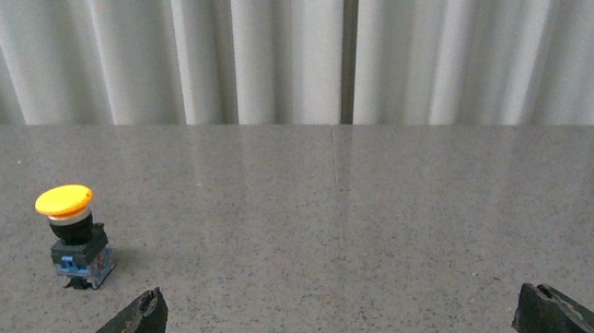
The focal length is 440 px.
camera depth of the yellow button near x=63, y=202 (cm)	31.9
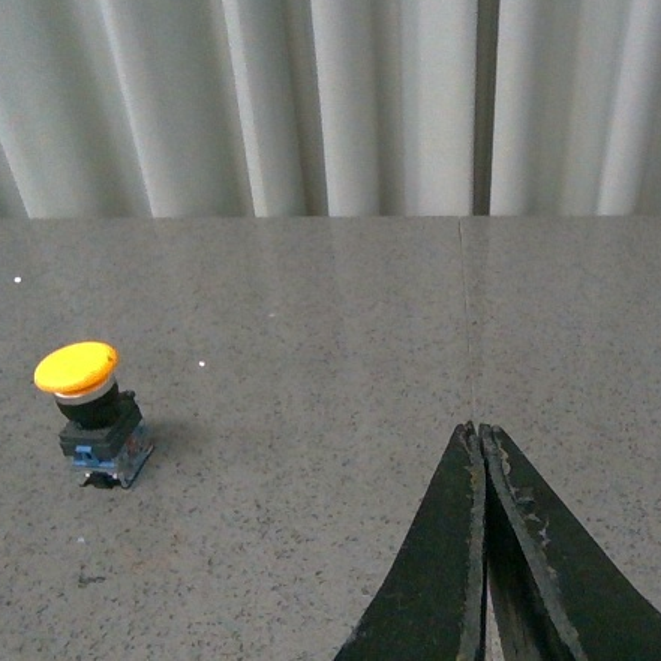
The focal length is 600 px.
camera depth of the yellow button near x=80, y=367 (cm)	30.3
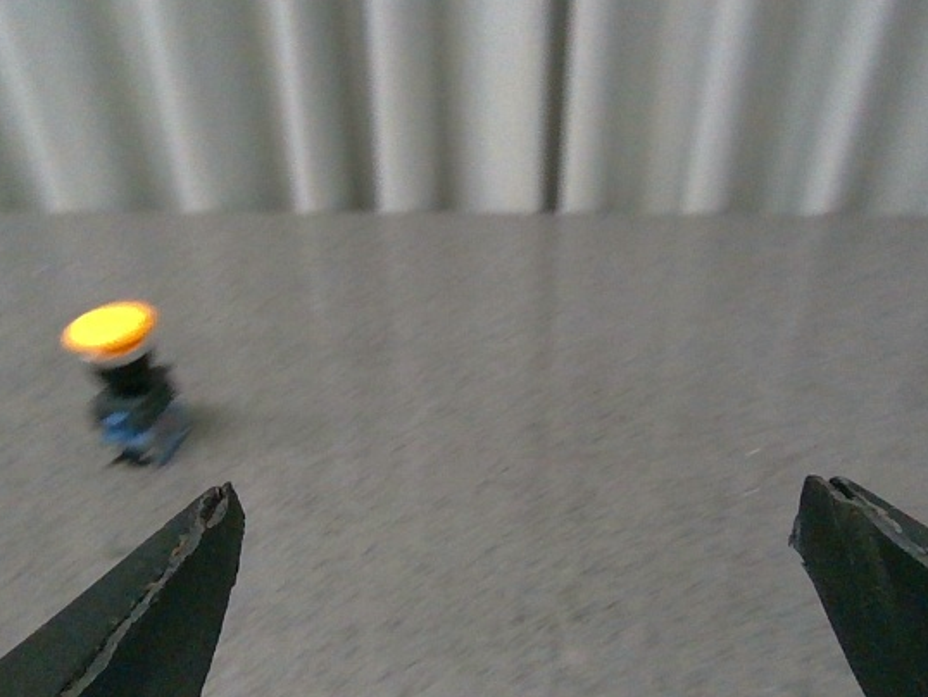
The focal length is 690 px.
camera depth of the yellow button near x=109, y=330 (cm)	32.2
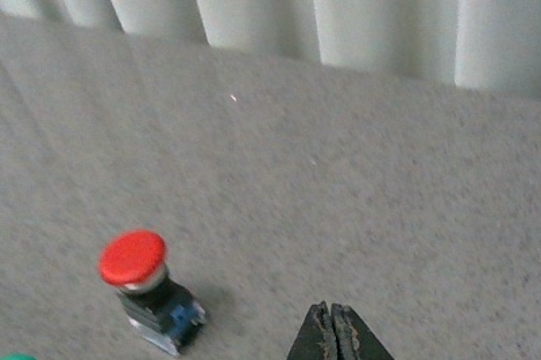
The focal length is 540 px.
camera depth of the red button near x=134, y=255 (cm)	28.7
